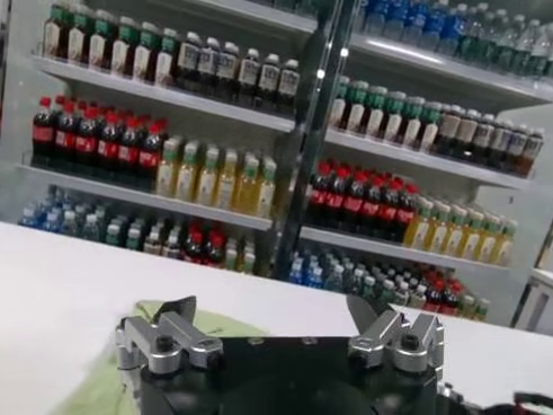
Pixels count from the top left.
**What is the distance between the camera and the surface at (535, 266), in meters?**
roughly 1.44 m

**What's the distance to the surface at (43, 265) from the camera position, in meters?**
roughly 0.48 m

**I'd like the distance from the camera to the surface at (119, 76). Report lengths in meters.**
roughly 1.22 m

**Which is further into the scene, the surface at (337, 63) or the surface at (392, 239)?**
the surface at (392, 239)

**What is the Euclidean distance between the surface at (366, 97) and the surface at (119, 76), in meters?**
roughly 0.87 m

**How far does the camera sit from the surface at (225, 67), in meters?**
roughly 1.27 m

**Find the distance between the surface at (366, 97) and the camera. Report lengths in meters.**
roughly 1.39 m

